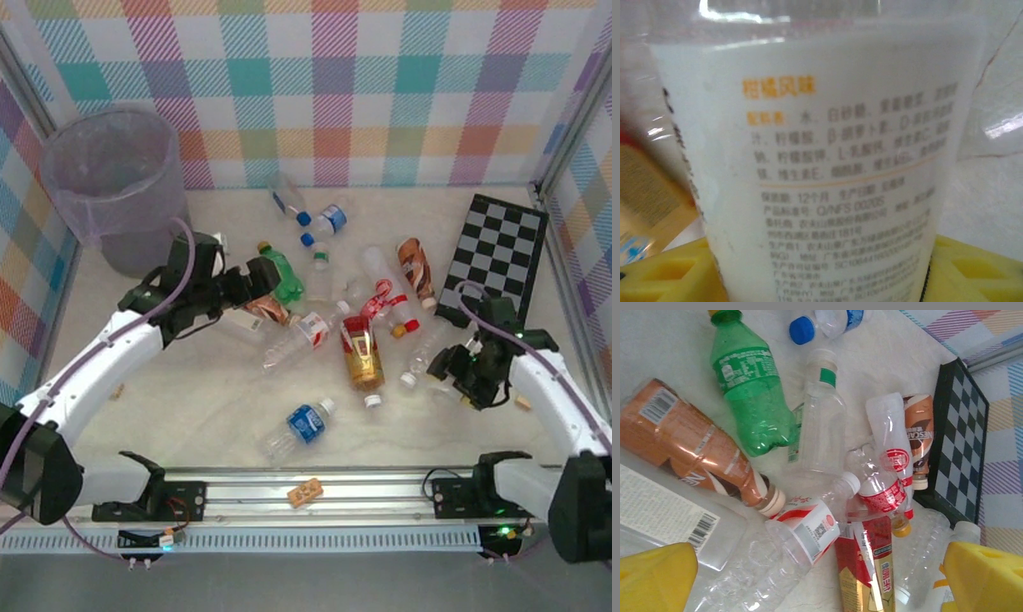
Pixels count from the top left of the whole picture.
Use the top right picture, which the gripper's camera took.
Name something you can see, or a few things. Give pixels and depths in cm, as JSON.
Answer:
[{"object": "white-labelled bottle", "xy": [828, 157], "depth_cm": 4.4}]

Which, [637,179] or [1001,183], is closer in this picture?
[1001,183]

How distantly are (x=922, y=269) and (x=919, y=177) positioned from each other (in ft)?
0.096

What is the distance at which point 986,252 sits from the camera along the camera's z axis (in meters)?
0.071

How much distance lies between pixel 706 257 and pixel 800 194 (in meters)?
0.043

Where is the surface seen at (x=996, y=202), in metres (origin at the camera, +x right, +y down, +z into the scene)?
(0.085, 0.024, 0.118)

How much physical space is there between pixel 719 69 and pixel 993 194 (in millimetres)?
130

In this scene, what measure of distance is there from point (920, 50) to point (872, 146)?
0.019 meters

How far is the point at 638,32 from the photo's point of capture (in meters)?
0.143

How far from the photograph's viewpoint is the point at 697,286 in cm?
5.8

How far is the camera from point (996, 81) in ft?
0.317

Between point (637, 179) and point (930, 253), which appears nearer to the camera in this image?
point (930, 253)

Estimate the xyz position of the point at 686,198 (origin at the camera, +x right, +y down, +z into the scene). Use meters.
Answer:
(-0.099, 0.035, 0.185)

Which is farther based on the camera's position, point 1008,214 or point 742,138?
point 1008,214

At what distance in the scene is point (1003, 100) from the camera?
99 millimetres

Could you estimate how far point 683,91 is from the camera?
0.046 meters

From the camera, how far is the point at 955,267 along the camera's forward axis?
6.5 centimetres

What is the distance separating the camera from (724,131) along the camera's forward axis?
4.5cm
